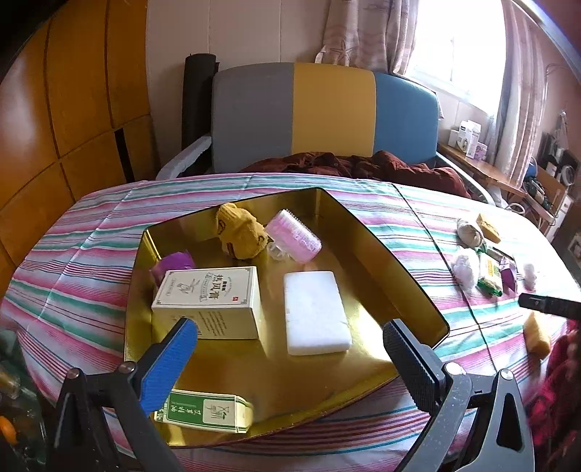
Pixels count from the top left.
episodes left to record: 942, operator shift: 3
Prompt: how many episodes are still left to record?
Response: 942 episodes

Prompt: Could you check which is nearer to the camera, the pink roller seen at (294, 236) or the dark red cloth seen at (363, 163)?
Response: That would be the pink roller.

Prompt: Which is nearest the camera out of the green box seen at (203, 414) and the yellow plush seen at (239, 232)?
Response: It looks like the green box is nearer.

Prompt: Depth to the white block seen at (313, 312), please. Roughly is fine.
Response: It's 21cm away.

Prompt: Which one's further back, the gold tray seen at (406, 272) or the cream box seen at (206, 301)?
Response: the gold tray

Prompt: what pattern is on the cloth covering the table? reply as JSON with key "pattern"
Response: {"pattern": "stripes"}

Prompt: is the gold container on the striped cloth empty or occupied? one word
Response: occupied

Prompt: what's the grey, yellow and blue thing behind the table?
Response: a chair backrest

